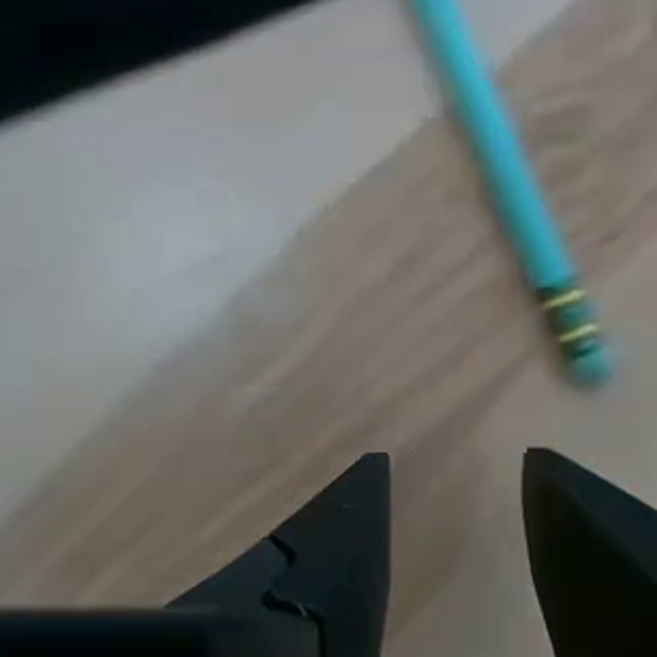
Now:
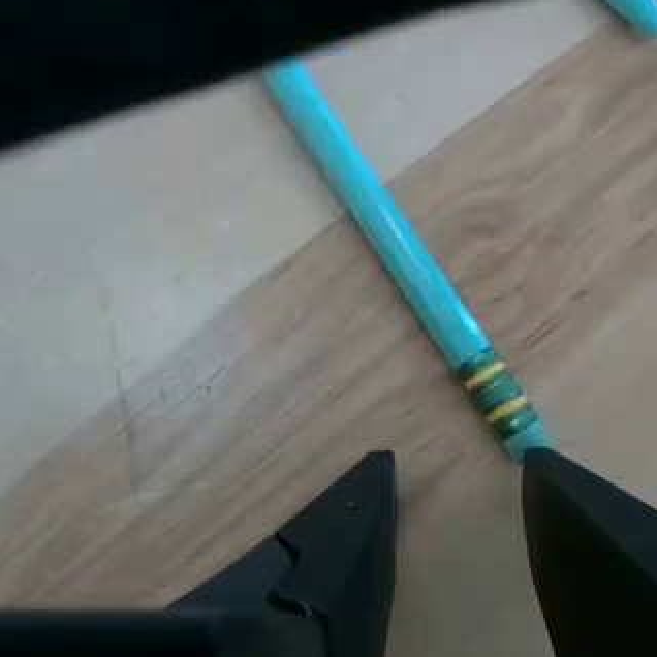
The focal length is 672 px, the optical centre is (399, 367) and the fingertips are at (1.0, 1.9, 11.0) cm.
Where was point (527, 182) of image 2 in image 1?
[601, 88]
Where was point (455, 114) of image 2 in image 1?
[533, 21]
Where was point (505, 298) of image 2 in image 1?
[576, 203]
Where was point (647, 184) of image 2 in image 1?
out of view
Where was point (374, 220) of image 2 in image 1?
[478, 113]
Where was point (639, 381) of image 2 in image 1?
out of view
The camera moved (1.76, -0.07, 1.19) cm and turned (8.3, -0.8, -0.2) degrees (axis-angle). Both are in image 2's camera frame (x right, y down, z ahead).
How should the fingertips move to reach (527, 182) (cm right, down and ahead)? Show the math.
Same point in image 1: (601, 88)
Lens distortion: small
With the camera's turn undone = (601, 88) rotated by (-8.3, 0.8, 0.2) degrees = (602, 196)
Shift in x = 602 - 527 = 75 px
Pixels from centre = 602 - 399 = 203 px
Depth = (focal length * move right - pixels from centre * move ahead) / shift = (672 * 1.76 - 203 * 1.19) / 75 = (1182.72 - 241.57) / 75 = 941.15 / 75 = 12.5 cm
Right of the camera = (x - centre x) * depth / focal length = (527 - 399) * 12.5 / 672 = 2.4 cm
Down from the camera = (y - centre y) * depth / focal length = (182 - 367) * 12.5 / 672 = -3.4 cm
Offset = (right, down, depth) - fingertips = (2.4, -3.4, 12.5) - (1.0, 1.9, 11.0) = (1.4, -5.3, 1.5) cm
Between the fingers? no
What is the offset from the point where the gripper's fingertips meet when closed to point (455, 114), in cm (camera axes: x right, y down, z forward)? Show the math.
Same point in image 1: (533, 21)
Lens distortion: small
With the camera's turn undone = (533, 21) rotated by (-8.3, 0.8, 0.2) degrees = (535, 136)
Shift in x = 535 - 455 = 80 px
Pixels from centre = 535 - 399 = 136 px
Depth = (focal length * move right - pixels from centre * move ahead) / shift = (672 * 1.76 - 136 * 1.19) / 80 = (1182.72 - 161.84) / 80 = 1020.88 / 80 = 12.8 cm
Right of the camera = (x - centre x) * depth / focal length = (455 - 399) * 12.8 / 672 = 1.1 cm
Down from the camera = (y - centre y) * depth / focal length = (114 - 367) * 12.8 / 672 = -4.8 cm
Offset = (right, down, depth) - fingertips = (1.1, -4.8, 12.8) - (1.0, 1.9, 11.0) = (0.1, -6.7, 1.8) cm
Between the fingers? no
